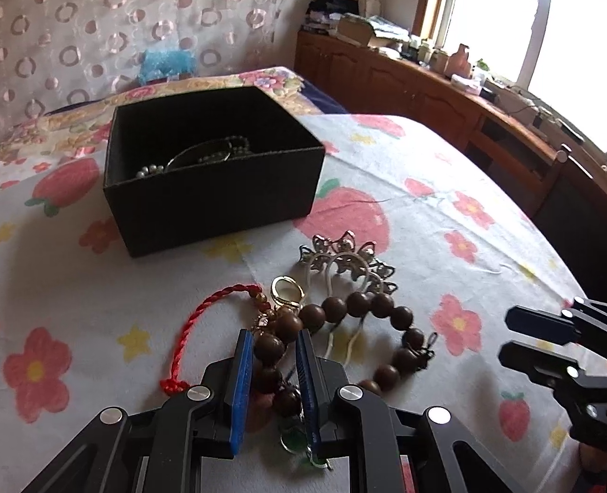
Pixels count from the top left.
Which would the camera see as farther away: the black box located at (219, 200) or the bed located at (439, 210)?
the bed

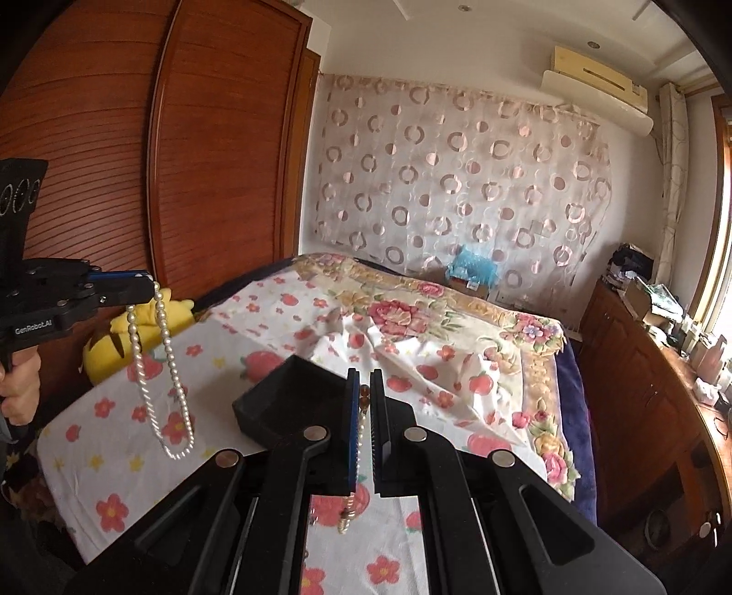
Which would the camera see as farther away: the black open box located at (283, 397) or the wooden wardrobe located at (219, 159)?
the wooden wardrobe

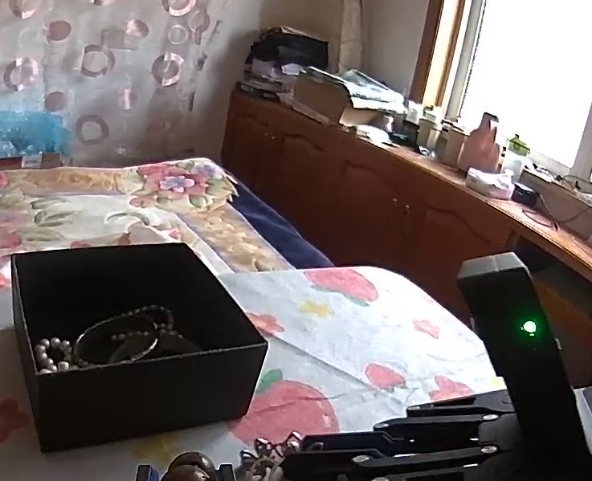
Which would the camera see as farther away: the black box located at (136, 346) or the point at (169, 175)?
the point at (169, 175)

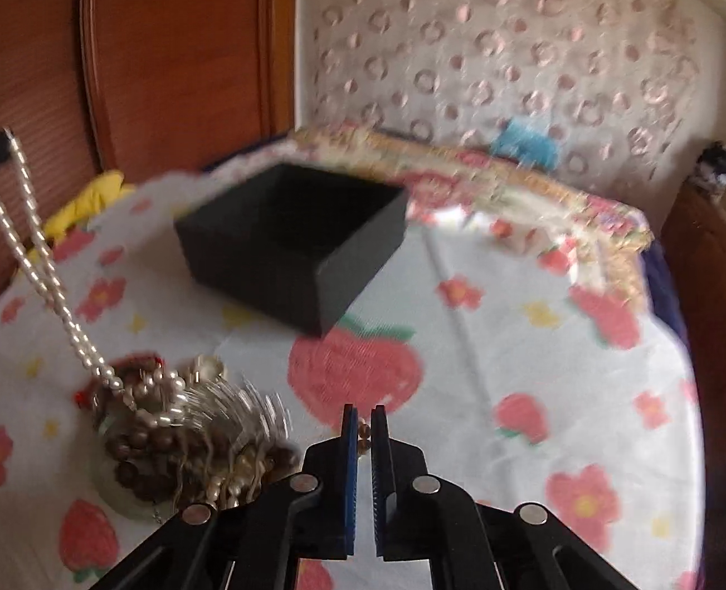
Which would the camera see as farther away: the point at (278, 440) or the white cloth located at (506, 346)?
the white cloth located at (506, 346)

